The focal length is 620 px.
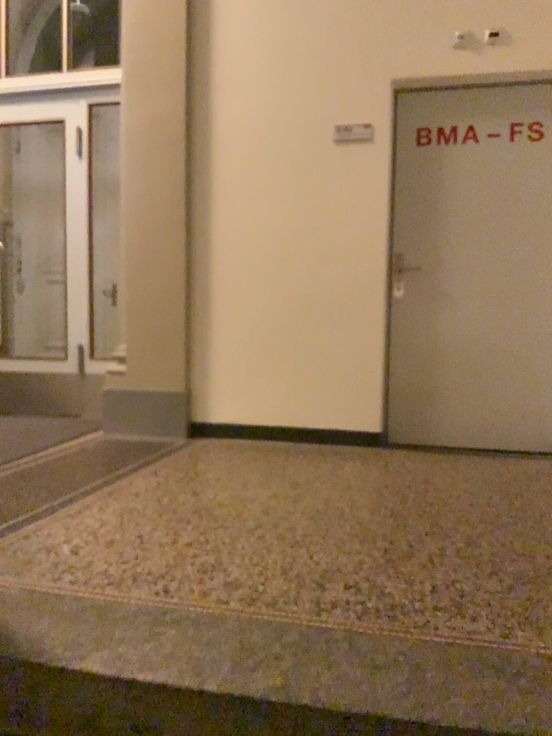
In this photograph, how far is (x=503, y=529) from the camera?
6.86 ft

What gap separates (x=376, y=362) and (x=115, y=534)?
1.93 m

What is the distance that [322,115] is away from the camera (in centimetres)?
346

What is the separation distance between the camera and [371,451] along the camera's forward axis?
3.36 metres

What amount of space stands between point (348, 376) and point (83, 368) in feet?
6.70

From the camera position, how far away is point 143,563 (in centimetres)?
175

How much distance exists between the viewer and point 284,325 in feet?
11.8

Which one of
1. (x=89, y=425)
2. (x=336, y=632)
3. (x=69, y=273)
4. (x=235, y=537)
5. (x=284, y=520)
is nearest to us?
(x=336, y=632)

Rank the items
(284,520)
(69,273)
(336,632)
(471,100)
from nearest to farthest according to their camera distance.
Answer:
(336,632) → (284,520) → (471,100) → (69,273)

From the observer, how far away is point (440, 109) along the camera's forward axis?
3.44 meters

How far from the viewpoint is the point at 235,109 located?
141 inches

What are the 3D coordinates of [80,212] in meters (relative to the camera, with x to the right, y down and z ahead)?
(-1.36, -1.03, 4.35)

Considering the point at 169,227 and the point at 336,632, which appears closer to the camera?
the point at 336,632

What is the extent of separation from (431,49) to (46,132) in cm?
264

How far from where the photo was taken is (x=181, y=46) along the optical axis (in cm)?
364

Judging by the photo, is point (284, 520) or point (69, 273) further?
point (69, 273)

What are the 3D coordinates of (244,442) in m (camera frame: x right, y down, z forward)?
(-0.17, 0.47, 3.50)

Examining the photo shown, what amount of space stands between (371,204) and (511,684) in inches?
106

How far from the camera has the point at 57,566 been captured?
172 centimetres

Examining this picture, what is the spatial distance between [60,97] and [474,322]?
125 inches

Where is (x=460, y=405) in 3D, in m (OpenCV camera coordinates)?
(1.04, 0.26, 3.49)

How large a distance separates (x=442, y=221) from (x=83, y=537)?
254cm

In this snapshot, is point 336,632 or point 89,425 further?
point 89,425
